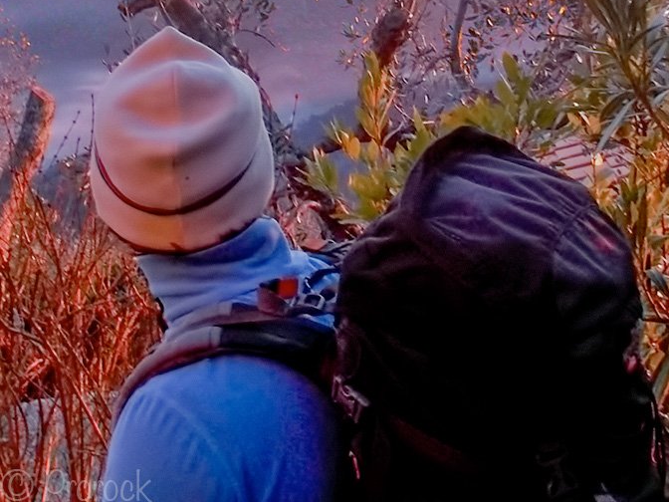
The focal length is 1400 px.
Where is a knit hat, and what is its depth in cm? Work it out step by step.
Location: (178, 146)
Opposite edges: (170, 27), (184, 250)
Size in the image = sqrt((184 - 170)^2 + (250 - 27)^2) = 223 px
True size: about 25.0 cm
Depth = focal length * true size / size in the image = 1400 * 25.0 / 223 = 157.0 cm
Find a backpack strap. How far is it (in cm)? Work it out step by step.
Location: (239, 340)
Opposite edges: (127, 377), (333, 330)
Size in the image = sqrt((333 - 127)^2 + (377 - 330)^2) = 211 px
True size: about 22.0 cm
Depth = focal length * true size / size in the image = 1400 * 22.0 / 211 = 146.0 cm
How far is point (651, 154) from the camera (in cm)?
224.6
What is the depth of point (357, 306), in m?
1.421
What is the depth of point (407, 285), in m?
1.401
